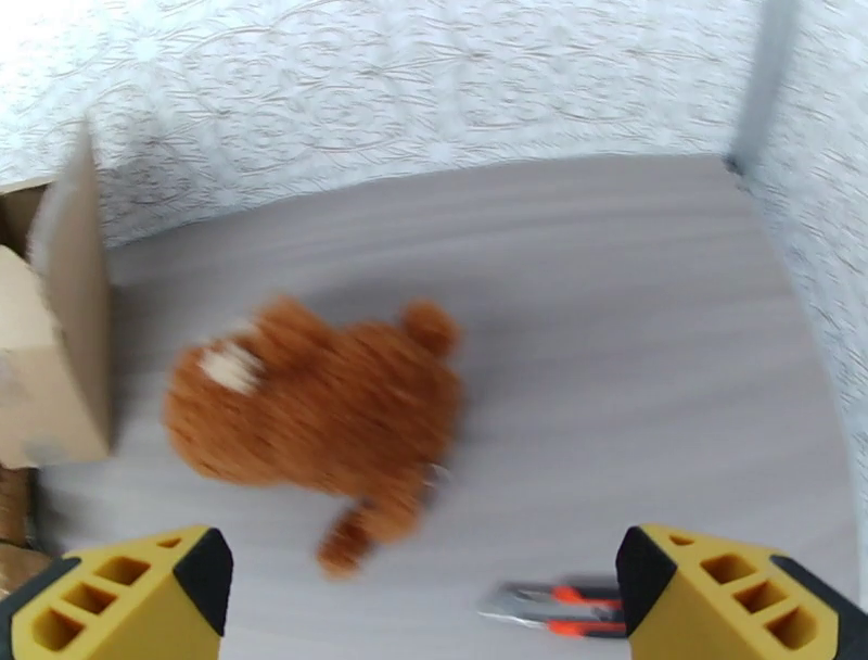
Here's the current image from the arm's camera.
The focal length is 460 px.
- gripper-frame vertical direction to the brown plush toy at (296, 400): Down.
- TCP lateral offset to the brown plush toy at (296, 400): Left by 7 cm.
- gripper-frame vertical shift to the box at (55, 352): Down by 3 cm.
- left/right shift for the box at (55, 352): Left by 25 cm.
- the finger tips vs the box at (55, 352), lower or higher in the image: Lower.
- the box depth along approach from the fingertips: 13 cm.
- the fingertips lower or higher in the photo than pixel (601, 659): Higher.
